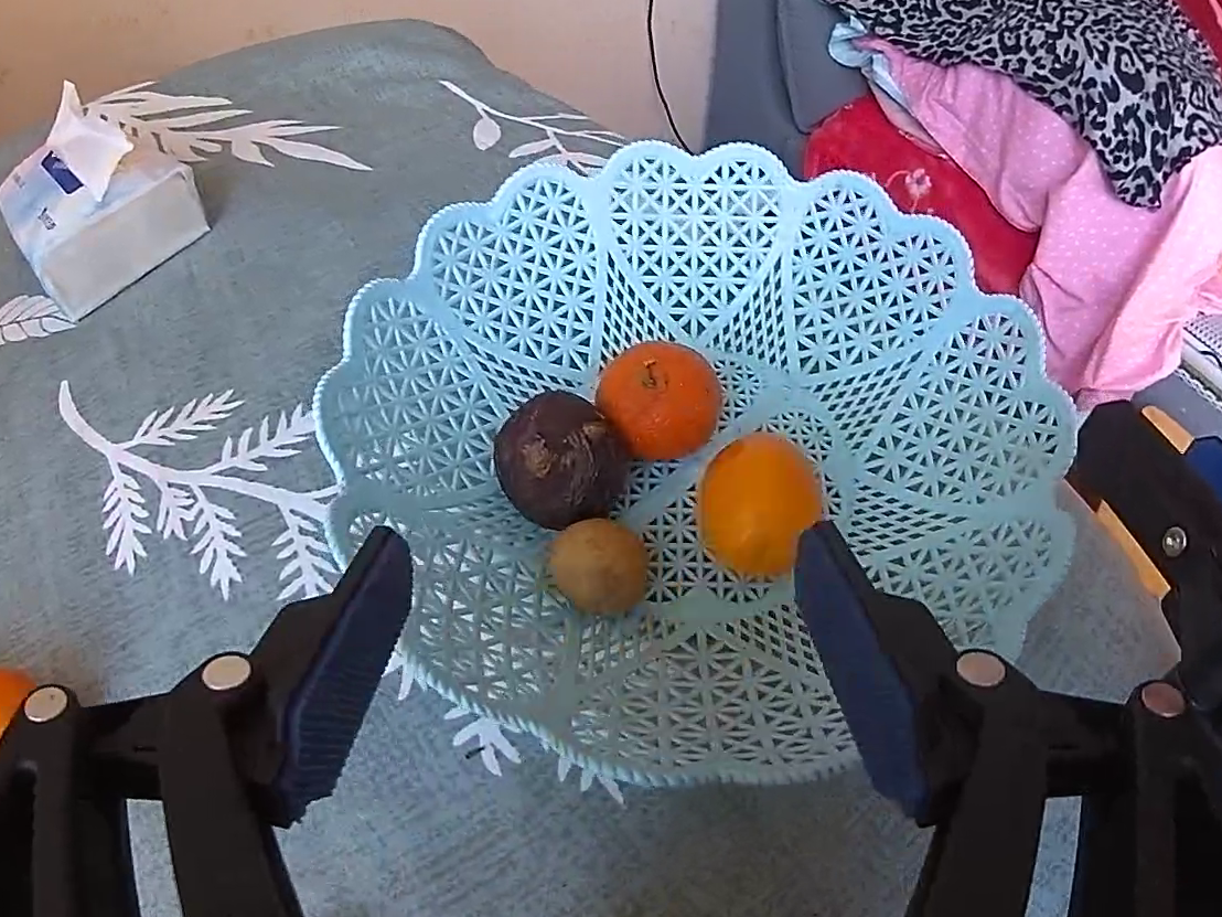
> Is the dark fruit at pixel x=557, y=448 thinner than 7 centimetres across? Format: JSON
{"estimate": true}
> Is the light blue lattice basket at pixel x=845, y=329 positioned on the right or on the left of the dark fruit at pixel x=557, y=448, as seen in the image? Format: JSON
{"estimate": "right"}
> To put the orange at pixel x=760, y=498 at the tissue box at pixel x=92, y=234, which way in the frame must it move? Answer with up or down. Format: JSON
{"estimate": "up"}
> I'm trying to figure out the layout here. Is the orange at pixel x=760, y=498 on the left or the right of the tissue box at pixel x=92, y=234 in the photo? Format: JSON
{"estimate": "right"}
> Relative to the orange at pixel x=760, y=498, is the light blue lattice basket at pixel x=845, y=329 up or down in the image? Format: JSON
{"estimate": "up"}
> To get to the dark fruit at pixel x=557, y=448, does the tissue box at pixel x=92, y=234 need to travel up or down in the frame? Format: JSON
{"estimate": "down"}
